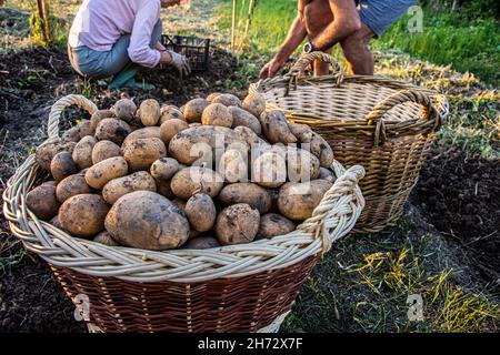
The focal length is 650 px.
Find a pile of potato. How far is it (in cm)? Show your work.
Location: (183, 173)
Edge pixels: (28, 193), (330, 164)
Apparent span = sqrt((330 - 28)**2 + (193 - 164)**2) = 303 px
True span ~ 46.0 cm
Depth = focal length * true span / apparent span = 650 * 46.0 / 303 = 98.7 cm
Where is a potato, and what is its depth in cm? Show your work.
Location: (147, 222)
Edge pixels: (108, 213), (188, 231)
Apparent span = sqrt((188 - 108)**2 + (231 - 213)**2) = 82 px
True span ~ 11.3 cm
Depth = focal length * true span / apparent span = 650 * 11.3 / 82 = 89.6 cm
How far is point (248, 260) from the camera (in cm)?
87.6
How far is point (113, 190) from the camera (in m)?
0.948
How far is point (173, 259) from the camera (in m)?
0.866
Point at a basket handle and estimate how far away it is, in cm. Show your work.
Location: (337, 206)
Edge pixels: (321, 253), (357, 165)
Apparent span = sqrt((357 - 321)**2 + (253 - 165)**2) = 95 px
True span ~ 13.7 cm
Depth = focal length * true span / apparent span = 650 * 13.7 / 95 = 93.7 cm
